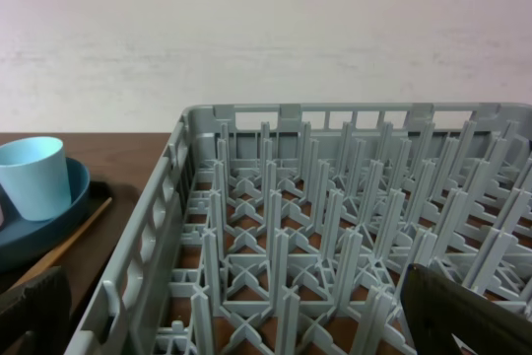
Question: Tell me the sideways distance I'd have to cover to line up with the plate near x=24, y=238. Use millimetres. Just the number. Count right as positive.
Answer: -207

Question: Measure the sideways offset of the wooden chopstick from the jaws. Use millimetres. Just the number. Count right as positive.
Answer: -196

